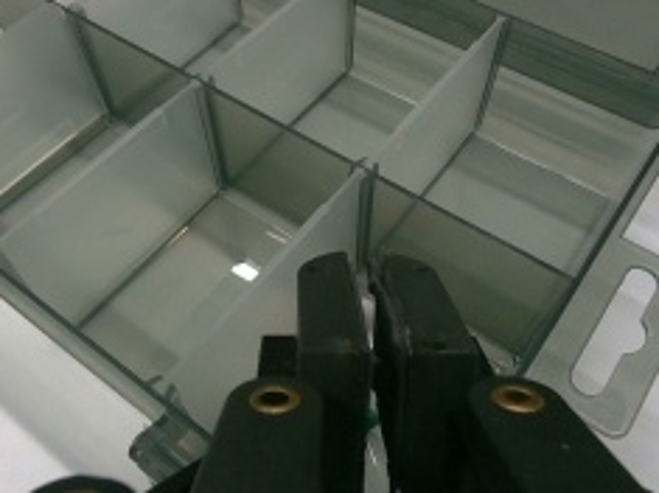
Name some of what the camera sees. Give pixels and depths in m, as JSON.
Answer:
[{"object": "thin divider", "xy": [279, 312], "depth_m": 0.113}, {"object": "box", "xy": [138, 214], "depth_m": 0.152}]

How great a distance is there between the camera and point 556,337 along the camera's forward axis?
0.113 meters

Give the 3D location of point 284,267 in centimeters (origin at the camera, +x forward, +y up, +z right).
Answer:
(10.6, -0.4, -0.8)

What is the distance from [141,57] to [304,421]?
0.122 meters

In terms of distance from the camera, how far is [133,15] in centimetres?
18.2

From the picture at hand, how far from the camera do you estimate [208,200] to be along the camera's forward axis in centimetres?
17.5

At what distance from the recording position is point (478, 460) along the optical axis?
65 mm

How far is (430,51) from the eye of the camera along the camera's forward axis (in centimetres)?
18.8

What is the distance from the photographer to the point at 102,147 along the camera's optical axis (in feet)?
0.621

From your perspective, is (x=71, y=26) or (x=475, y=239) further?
(x=71, y=26)

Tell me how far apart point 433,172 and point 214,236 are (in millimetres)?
65

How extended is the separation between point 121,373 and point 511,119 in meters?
0.142

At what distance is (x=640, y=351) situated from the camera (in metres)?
0.114

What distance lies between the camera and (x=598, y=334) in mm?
117

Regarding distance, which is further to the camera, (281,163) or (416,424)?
(281,163)

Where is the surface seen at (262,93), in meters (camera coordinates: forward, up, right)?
(0.171, 0.043, -0.019)

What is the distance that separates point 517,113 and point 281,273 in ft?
0.381

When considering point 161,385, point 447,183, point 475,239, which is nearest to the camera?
point 161,385
